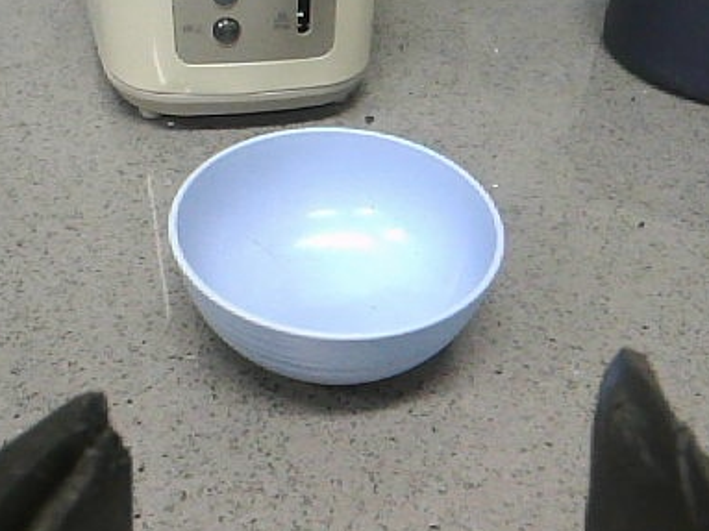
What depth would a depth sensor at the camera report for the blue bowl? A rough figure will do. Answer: Approx. 42 cm
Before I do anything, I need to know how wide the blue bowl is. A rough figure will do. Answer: Approx. 12 cm
